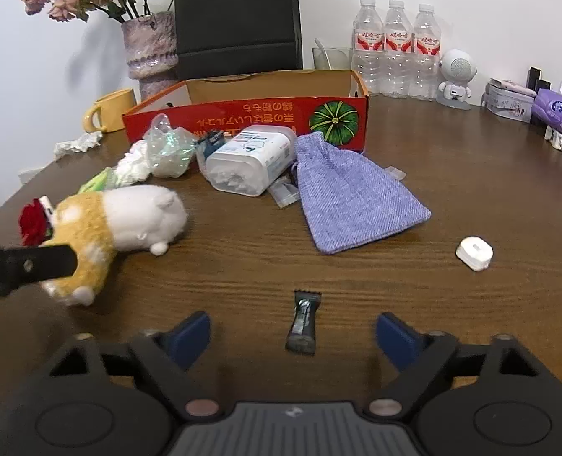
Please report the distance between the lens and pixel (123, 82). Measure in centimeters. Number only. 74.2
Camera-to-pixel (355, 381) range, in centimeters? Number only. 14.9
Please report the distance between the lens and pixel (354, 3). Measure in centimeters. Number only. 54.5
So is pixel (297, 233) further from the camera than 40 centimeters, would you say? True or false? False
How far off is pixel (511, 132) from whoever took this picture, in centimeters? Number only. 46.2
